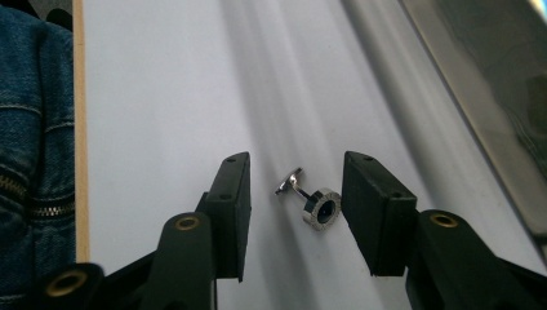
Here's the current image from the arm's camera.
How far off is the small silver cufflink at <310, 199> from the spot at <178, 189>?
~6.1 cm
Give me the depth of the small silver cufflink at <310, 199>.
~12.1 cm
For the spot at <379, 35> and the spot at <178, 189>, whose distance to the camera is larger?
the spot at <379, 35>
